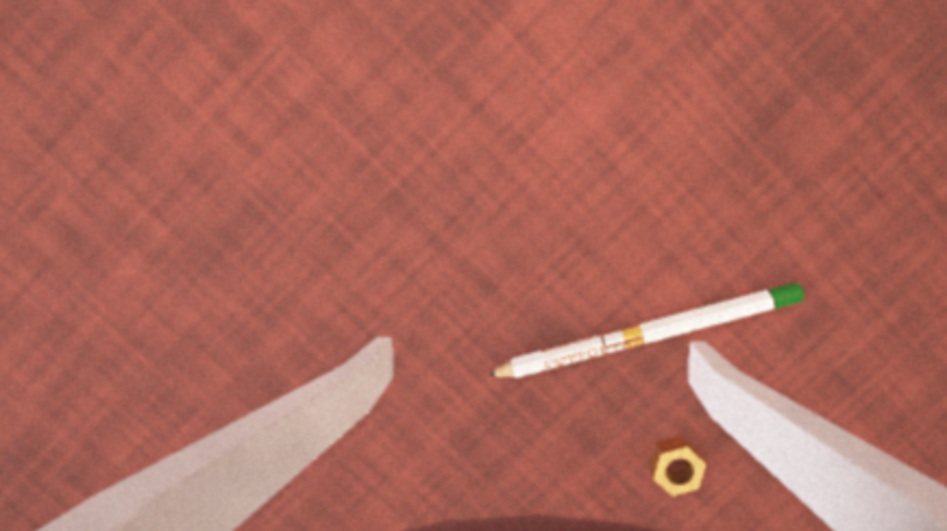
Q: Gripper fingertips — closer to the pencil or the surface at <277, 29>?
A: The pencil.
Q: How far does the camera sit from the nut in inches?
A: 9.9 inches.
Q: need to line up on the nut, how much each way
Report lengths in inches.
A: Right by 2.4 inches, down by 3.1 inches.
